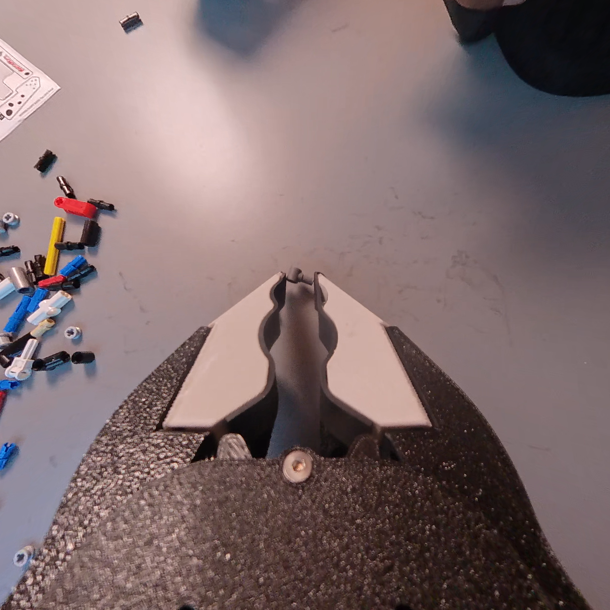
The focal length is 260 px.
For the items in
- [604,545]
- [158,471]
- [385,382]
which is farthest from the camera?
[604,545]

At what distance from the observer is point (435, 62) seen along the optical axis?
186mm

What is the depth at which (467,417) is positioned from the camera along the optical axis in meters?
0.066

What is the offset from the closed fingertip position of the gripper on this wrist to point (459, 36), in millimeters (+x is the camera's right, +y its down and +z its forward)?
(114, -183, 36)

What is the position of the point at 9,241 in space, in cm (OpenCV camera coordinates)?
(-19.9, -4.3, 17.2)

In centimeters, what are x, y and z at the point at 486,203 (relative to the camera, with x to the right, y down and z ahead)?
(11.7, -6.5, 16.5)

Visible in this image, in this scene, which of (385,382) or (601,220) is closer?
(385,382)

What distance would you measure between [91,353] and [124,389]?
3.0 cm

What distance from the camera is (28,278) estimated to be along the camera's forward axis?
16.4cm

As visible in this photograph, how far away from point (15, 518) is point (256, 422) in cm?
18.4

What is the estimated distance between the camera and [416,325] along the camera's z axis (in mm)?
153

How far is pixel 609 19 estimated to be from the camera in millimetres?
160

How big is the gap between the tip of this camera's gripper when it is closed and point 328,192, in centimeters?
6.5

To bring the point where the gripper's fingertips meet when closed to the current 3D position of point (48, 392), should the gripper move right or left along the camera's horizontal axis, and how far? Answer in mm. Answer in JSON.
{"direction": "left", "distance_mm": 154}

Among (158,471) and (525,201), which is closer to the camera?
(158,471)

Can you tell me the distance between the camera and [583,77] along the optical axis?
0.165 metres

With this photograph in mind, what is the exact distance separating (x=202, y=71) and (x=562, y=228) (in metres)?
0.272

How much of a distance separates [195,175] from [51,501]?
21.2 cm

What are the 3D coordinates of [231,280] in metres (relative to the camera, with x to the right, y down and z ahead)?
(-0.046, -0.015, 0.162)

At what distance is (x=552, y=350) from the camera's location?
147 millimetres

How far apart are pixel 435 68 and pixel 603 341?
210 millimetres

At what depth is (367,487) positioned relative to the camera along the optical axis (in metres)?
0.049

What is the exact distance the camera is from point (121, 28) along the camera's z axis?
20.2 centimetres

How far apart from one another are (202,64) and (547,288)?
28.4cm

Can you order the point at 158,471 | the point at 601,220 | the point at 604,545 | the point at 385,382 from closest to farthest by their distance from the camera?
the point at 158,471 < the point at 385,382 < the point at 604,545 < the point at 601,220

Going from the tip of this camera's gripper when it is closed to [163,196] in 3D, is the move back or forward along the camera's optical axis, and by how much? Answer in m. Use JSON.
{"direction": "forward", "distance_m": 0.022}

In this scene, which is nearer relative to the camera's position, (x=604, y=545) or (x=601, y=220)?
(x=604, y=545)
